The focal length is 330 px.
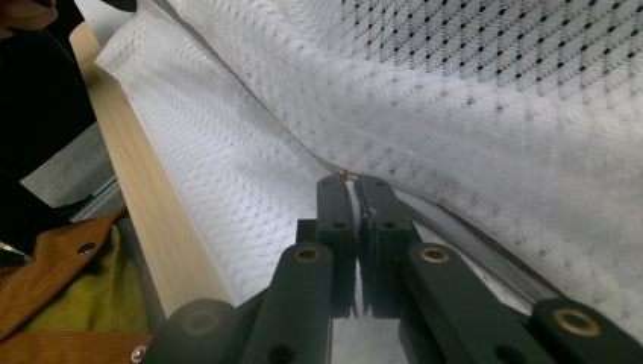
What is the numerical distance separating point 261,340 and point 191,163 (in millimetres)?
166

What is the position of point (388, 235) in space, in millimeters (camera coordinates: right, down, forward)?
(16, 12, 75)

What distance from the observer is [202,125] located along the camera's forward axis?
0.203 meters

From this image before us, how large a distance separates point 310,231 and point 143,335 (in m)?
0.210

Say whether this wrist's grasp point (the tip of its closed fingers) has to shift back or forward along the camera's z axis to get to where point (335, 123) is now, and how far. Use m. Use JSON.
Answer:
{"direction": "forward", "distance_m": 0.036}

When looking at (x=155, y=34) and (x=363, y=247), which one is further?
(x=155, y=34)

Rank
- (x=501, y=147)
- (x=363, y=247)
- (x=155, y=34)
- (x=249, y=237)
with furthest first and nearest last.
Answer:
(x=155, y=34) → (x=249, y=237) → (x=501, y=147) → (x=363, y=247)

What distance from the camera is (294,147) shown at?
164 mm

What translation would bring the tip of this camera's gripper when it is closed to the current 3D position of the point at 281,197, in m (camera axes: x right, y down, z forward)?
(-0.028, 0.001, 0.047)

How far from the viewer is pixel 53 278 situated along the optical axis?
0.890 feet

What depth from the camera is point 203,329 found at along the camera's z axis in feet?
0.169

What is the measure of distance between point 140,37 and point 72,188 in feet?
4.822

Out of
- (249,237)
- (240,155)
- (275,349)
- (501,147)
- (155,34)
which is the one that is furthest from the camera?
(155,34)

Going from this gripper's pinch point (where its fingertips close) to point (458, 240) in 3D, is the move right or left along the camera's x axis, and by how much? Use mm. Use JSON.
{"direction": "right", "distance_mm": 35}

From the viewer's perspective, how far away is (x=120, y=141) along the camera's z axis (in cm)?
26.7

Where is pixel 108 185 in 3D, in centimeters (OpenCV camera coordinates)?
(-85.1, 1.7, 131.1)

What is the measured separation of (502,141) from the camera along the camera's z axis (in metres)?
0.114

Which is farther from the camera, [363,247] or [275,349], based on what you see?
[363,247]

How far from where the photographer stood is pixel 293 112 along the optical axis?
0.163m

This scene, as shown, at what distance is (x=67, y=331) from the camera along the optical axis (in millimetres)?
230

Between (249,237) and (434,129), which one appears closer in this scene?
(434,129)

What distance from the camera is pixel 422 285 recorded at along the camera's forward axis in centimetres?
6.0

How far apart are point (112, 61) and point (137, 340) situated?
22.1 centimetres

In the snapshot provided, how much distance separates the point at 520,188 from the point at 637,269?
3.1cm

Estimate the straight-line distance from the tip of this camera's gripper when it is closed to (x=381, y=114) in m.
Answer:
0.044

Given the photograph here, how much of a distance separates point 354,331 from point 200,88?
0.187 meters

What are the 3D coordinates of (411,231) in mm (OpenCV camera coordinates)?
(21, 11, 76)
